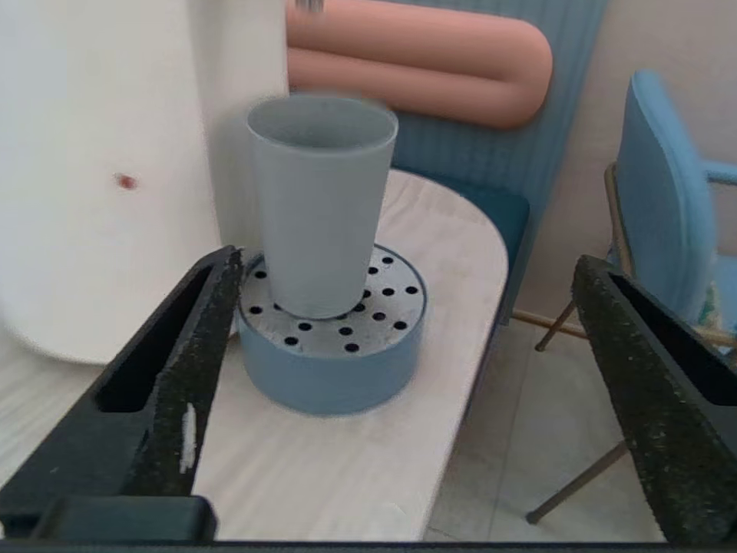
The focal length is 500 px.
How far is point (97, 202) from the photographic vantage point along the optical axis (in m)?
0.260

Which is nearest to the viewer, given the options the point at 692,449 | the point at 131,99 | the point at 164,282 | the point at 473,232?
the point at 692,449

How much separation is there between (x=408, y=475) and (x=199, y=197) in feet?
0.642

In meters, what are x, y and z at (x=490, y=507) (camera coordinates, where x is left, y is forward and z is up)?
(-0.262, 1.071, -0.495)

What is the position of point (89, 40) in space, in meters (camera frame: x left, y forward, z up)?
(0.122, 0.217, 0.103)

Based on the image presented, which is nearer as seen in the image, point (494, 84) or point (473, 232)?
point (473, 232)

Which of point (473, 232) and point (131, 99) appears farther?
point (473, 232)

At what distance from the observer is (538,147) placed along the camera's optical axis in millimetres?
1167

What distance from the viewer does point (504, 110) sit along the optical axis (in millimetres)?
1089

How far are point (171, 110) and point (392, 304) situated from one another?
0.557 feet

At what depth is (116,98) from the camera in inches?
9.20

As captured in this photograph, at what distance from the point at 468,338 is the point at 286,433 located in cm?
14.9

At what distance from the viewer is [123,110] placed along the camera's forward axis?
23.8cm

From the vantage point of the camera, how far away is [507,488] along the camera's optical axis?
43.58 inches

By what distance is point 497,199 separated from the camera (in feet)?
3.980

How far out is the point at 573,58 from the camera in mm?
1046

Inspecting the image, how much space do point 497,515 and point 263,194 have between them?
39.96 inches

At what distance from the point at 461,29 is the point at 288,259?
905 mm

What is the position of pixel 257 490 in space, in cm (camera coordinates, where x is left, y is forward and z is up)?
(6.2, 27.7, -11.9)

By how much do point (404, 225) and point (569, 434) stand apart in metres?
0.954

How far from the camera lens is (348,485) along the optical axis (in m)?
0.278

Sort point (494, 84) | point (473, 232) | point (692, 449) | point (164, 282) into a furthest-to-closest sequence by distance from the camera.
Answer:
point (494, 84)
point (473, 232)
point (164, 282)
point (692, 449)

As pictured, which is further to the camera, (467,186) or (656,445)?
(467,186)
